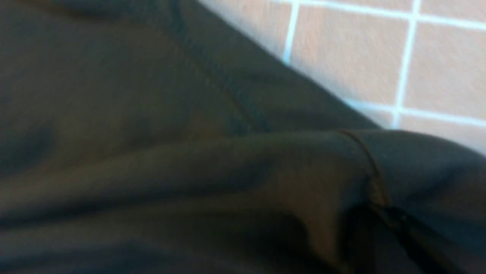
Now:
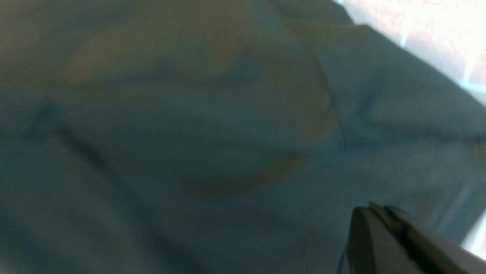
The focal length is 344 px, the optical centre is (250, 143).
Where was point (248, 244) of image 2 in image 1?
out of view
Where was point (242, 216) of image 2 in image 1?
out of view
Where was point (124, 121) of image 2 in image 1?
out of view
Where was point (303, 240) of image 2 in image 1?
out of view
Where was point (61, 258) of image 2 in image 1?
out of view
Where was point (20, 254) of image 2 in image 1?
out of view
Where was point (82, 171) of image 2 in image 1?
out of view
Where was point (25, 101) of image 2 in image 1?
out of view
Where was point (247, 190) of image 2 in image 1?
out of view
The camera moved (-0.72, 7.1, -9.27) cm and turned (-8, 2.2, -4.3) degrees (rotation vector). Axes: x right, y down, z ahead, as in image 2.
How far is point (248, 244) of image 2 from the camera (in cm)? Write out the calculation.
In image 1: out of view, so can't triangulate
Depth ~ 25.4 cm
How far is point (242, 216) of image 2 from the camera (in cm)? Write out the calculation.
In image 1: out of view, so can't triangulate
Depth ~ 25.2 cm
